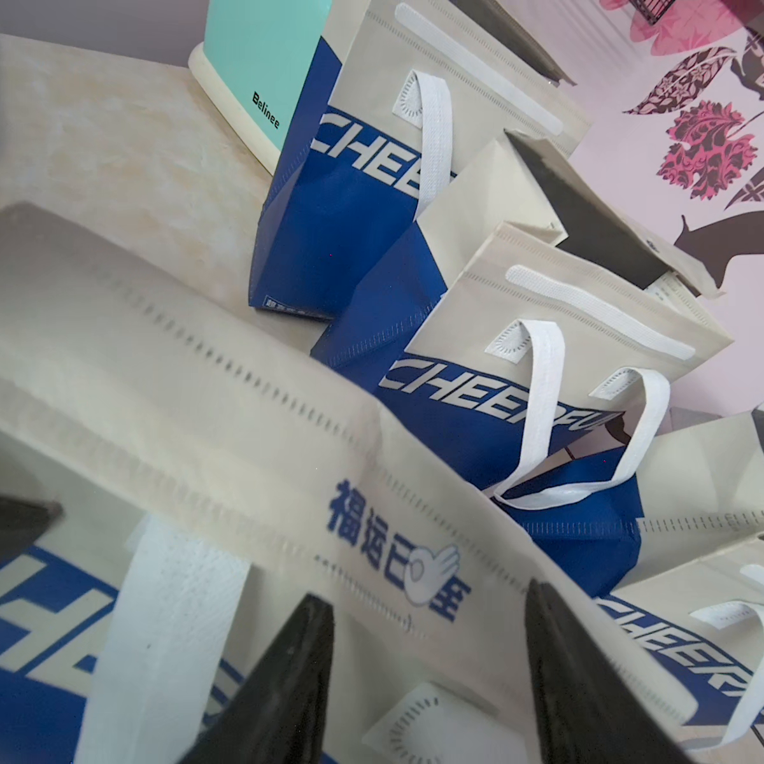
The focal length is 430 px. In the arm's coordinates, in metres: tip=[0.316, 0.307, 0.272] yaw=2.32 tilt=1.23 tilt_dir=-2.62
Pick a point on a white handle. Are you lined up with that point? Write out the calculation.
White handle: at (725, 614)
Where the gripper would land, going straight down: (206, 701)
Offset right in the picture ≈ 0.217 m
Offset up in the picture ≈ 0.033 m
Picture right, in the arm's axes = (cos(yaw), sin(yaw)) = (cos(2.32), sin(2.32)) = (-0.681, 0.732)
Picture up, in the arm's axes = (-sin(yaw), cos(yaw)) = (-0.732, -0.681)
Move = offset right × picture right + offset up × picture up = 0.217 × (-0.681, 0.732) + 0.033 × (-0.732, -0.681) = (-0.172, 0.136) m
Target = tip + move = (0.316, 0.307) + (-0.172, 0.136) = (0.144, 0.443) m
Distance to move = √((-0.172)² + 0.136²) = 0.219 m
Lined up (within 0.02 m)? 0.219 ≥ 0.02, so no
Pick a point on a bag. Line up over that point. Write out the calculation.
Bag: at (432, 88)
Where the gripper would land, going straight down: (206, 701)
Offset right in the picture ≈ -0.003 m
Offset up in the picture ≈ 0.273 m
Picture right, in the arm's axes = (cos(yaw), sin(yaw)) = (cos(2.32), sin(2.32)) = (-0.681, 0.732)
Picture up, in the arm's axes = (-sin(yaw), cos(yaw)) = (-0.732, -0.681)
Move = offset right × picture right + offset up × picture up = -0.003 × (-0.681, 0.732) + 0.273 × (-0.732, -0.681) = (-0.198, -0.188) m
Target = tip + move = (0.316, 0.307) + (-0.198, -0.188) = (0.118, 0.119) m
Distance to move = √((-0.198)² + (-0.188)²) = 0.273 m
Already lined up (within 0.02 m)? 0.273 ≥ 0.02, so no
